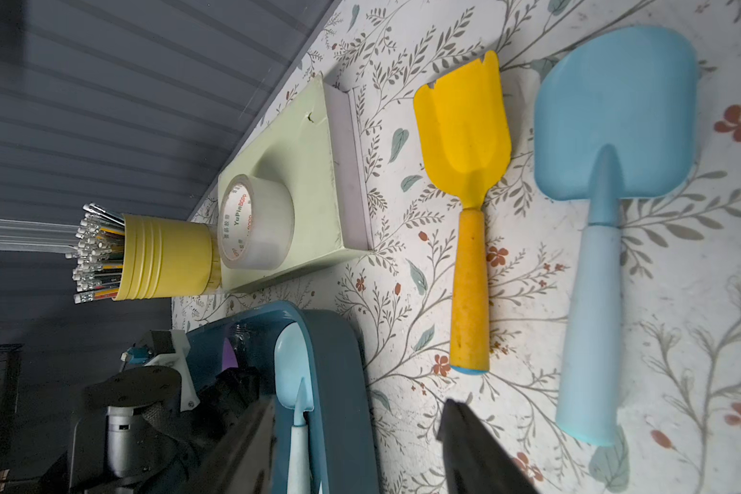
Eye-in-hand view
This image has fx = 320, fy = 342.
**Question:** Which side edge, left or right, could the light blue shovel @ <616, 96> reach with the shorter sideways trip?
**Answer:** Right.

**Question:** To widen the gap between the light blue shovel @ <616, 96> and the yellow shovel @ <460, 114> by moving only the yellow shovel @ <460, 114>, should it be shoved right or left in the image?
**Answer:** Left.

